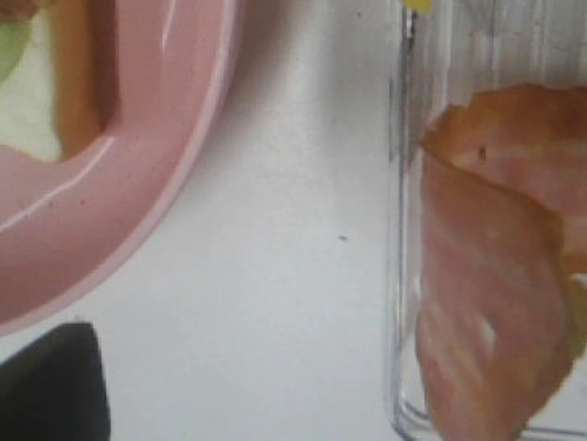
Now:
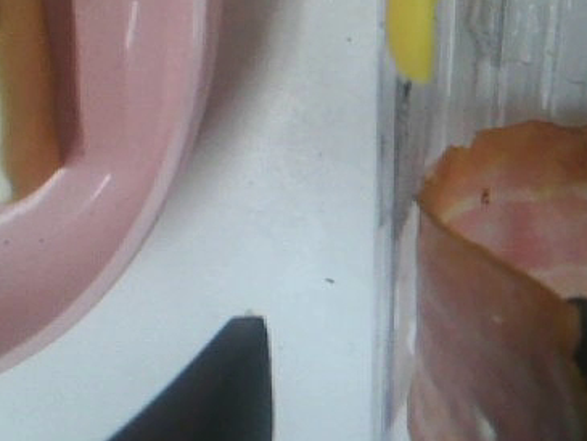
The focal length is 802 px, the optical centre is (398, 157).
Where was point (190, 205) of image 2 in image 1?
[216, 170]
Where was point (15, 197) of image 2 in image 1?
[64, 156]
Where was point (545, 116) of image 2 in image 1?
[535, 80]
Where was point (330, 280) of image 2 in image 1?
[343, 238]
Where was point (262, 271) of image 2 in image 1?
[282, 231]
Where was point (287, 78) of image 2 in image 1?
[303, 51]
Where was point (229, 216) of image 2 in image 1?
[251, 180]
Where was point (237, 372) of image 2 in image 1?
on the gripper
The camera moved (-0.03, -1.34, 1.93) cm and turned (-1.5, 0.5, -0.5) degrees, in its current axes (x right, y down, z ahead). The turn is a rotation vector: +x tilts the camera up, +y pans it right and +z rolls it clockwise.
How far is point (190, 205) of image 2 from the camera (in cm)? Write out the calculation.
In image 1: (216, 170)
Lens distortion: small
Without the rotation = (216, 170) rotated by (1.5, -0.5, 0.5) degrees = (209, 147)
Parallax in y = 147 - 205 = -58 px
Pixels from centre = 147 - 157 = -10 px
Depth = (focal length · move down - pixels from centre · move ahead) / parallax = (802 · (-1.34) - (-10) · 1.93) / (-58) = (-1074.68 - (-19.3)) / (-58) = -1055.38 / (-58) = 18.2 cm
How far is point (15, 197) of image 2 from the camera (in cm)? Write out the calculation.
In image 1: (64, 156)
Lens distortion: small
Without the rotation = (64, 156) rotated by (1.5, -0.5, 0.5) degrees = (56, 132)
Parallax in y = 132 - 197 = -65 px
Pixels from centre = 132 - 157 = -25 px
Depth = (focal length · move down - pixels from centre · move ahead) / parallax = (802 · (-1.34) - (-25) · 1.93) / (-65) = (-1074.68 - (-48.25)) / (-65) = -1026.43 / (-65) = 15.8 cm
